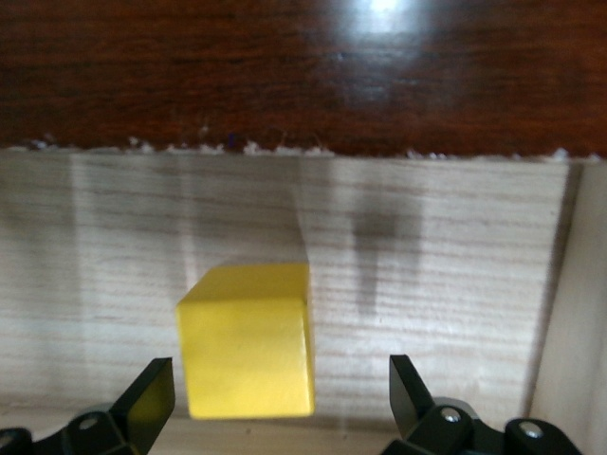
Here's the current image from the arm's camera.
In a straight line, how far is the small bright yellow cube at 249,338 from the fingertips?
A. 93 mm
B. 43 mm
B

